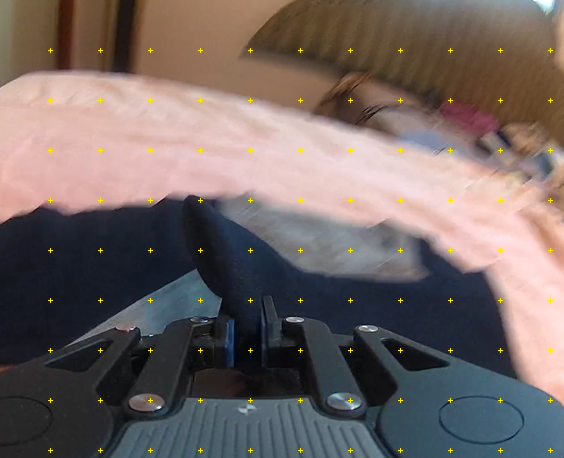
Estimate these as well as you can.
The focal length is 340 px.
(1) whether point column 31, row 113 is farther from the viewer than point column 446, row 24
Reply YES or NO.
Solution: NO.
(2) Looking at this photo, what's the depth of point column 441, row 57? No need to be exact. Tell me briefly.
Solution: Along the camera's viewing axis, point column 441, row 57 is 118cm out.
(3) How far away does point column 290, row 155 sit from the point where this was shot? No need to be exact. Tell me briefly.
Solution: The range from the camera to point column 290, row 155 is 41cm.
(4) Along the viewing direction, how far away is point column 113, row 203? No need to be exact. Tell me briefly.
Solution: The distance between the lens and point column 113, row 203 is 26cm.
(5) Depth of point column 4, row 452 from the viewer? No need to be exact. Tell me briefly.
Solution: Point column 4, row 452 has a depth from the camera of 3cm.
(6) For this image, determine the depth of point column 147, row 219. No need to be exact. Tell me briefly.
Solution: Along the camera's viewing axis, point column 147, row 219 is 25cm out.
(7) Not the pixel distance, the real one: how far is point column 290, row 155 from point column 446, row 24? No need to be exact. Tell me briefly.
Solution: Between point column 290, row 155 and point column 446, row 24, the distance is 122cm.
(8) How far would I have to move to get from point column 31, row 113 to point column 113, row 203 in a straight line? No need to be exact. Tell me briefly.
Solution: The direct distance between point column 31, row 113 and point column 113, row 203 works out to 22cm.
